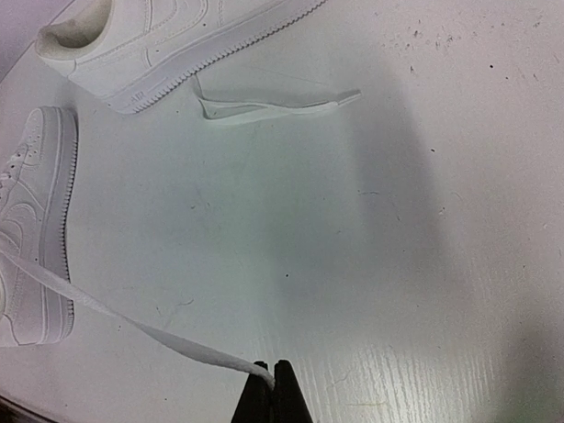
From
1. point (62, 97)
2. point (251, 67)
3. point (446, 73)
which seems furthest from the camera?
point (62, 97)

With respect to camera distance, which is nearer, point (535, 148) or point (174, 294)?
point (535, 148)

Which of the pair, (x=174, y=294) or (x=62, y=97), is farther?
(x=62, y=97)

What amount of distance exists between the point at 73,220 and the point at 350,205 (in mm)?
293

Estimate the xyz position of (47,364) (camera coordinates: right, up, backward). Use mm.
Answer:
(-305, -201, -300)

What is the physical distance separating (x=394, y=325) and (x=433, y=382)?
48 millimetres

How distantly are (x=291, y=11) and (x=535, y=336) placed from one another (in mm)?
293

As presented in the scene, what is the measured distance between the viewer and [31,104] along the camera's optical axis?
1.291 feet

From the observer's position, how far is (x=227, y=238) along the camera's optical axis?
0.742ft

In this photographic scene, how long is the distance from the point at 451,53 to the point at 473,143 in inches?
2.74

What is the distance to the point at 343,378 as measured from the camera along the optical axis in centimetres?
18.5

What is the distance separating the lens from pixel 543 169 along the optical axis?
155 mm

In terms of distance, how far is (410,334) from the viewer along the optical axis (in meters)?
0.175

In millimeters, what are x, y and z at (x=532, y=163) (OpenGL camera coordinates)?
(161, 31, -159)

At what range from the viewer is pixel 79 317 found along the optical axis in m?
0.279

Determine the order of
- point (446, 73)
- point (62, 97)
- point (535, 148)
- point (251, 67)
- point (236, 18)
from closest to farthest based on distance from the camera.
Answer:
1. point (535, 148)
2. point (446, 73)
3. point (236, 18)
4. point (251, 67)
5. point (62, 97)

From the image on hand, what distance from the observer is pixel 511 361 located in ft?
0.485

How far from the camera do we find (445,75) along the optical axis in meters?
0.185

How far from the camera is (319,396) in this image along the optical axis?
0.188 m

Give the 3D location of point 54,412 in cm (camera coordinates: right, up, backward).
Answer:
(-30.7, -27.5, -29.1)

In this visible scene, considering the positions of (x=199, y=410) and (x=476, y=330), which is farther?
(x=199, y=410)

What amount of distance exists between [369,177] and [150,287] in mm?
195

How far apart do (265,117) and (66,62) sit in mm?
168
